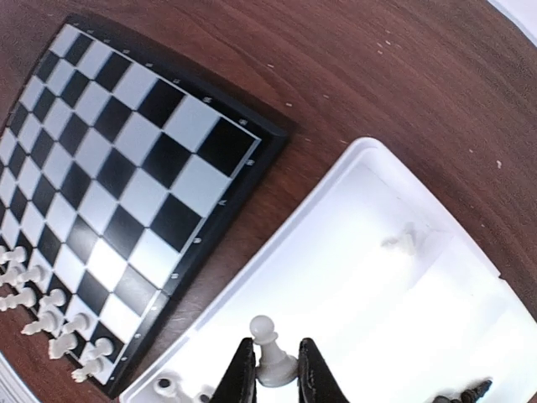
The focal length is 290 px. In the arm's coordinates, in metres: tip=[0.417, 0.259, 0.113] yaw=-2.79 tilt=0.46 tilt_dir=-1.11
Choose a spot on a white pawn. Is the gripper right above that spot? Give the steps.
White pawn: pixel (277, 369)
Going straight down, the gripper lands at: (277, 351)
Offset right in the picture ~ 0.001 m
Offset up in the picture ~ 0.000 m
Picture right, in the arm's axes = (cos(yaw), sin(yaw)) = (cos(-2.79), sin(-2.79)) = (-0.939, -0.344)
Picture up, in the arm's axes = (-sin(yaw), cos(yaw)) = (0.344, -0.939)
Move = offset right * picture right + offset up * picture up = 0.001 * (-0.939, -0.344) + 0.000 * (0.344, -0.939) = (-0.001, 0.000) m
Target = tip + move = (0.417, 0.259) + (-0.001, 0.000) = (0.416, 0.259) m
Length of the move = sqrt((-0.001)**2 + 0.000**2) = 0.001 m
Lined up (within 0.02 m)? 0.001 < 0.02, so yes
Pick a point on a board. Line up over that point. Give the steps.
Board: pixel (131, 161)
Going straight down, the gripper lands at: (277, 351)
Offset right in the picture ~ -0.110 m
Offset up in the picture ~ 0.089 m
Picture right, in the arm's axes = (cos(yaw), sin(yaw)) = (cos(-2.79), sin(-2.79)) = (-0.939, -0.344)
Picture up, in the arm's axes = (-sin(yaw), cos(yaw)) = (0.344, -0.939)
Move = offset right * picture right + offset up * picture up = -0.110 * (-0.939, -0.344) + 0.089 * (0.344, -0.939) = (0.134, -0.046) m
Target = tip + move = (0.417, 0.259) + (0.134, -0.046) = (0.551, 0.213) m
Length of the move = sqrt(0.134**2 + (-0.046)**2) = 0.142 m
Lined up before the move (within 0.02 m)? 0.142 >= 0.02, so no
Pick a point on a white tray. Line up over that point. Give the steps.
White tray: pixel (405, 327)
Going straight down, the gripper lands at: (277, 351)
Offset right in the picture ~ 0.093 m
Offset up in the picture ~ -0.040 m (as if seen from straight overhead; perspective puts the point's pixel above the landing spot)
Picture right, in the arm's axes = (cos(yaw), sin(yaw)) = (cos(-2.79), sin(-2.79)) = (-0.939, -0.344)
Picture up, in the arm's axes = (-sin(yaw), cos(yaw)) = (0.344, -0.939)
Move = offset right * picture right + offset up * picture up = 0.093 * (-0.939, -0.344) + (-0.040) * (0.344, -0.939) = (-0.101, 0.006) m
Target = tip + move = (0.417, 0.259) + (-0.101, 0.006) = (0.316, 0.265) m
Length of the move = sqrt((-0.101)**2 + 0.006**2) = 0.101 m
Lined up before the move (within 0.02 m)? 0.101 >= 0.02, so no
